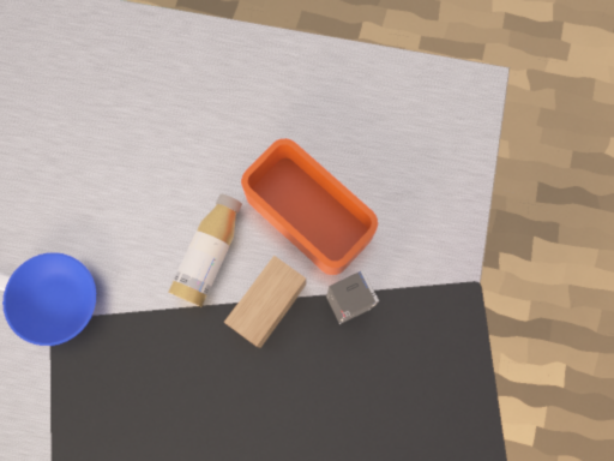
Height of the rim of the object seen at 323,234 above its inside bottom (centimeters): 5.2
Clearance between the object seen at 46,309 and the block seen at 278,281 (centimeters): 15.8
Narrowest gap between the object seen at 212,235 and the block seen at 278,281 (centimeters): 3.8
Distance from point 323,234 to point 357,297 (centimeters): 13.6
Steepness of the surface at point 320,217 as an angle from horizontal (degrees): 0
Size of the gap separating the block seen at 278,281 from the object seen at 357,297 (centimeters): 2.8
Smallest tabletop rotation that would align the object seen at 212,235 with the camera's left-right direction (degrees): 67
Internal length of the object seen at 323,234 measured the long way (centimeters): 14.6
